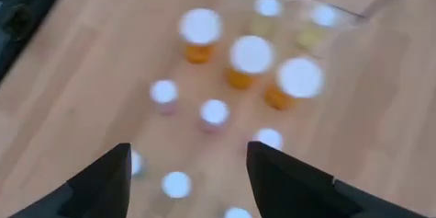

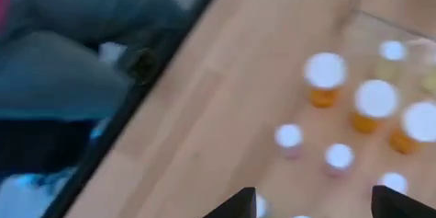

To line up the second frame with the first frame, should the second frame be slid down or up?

Up.

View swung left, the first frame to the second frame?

Yes.

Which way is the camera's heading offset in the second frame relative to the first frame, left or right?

Left.

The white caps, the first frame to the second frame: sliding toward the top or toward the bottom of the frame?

Toward the bottom.

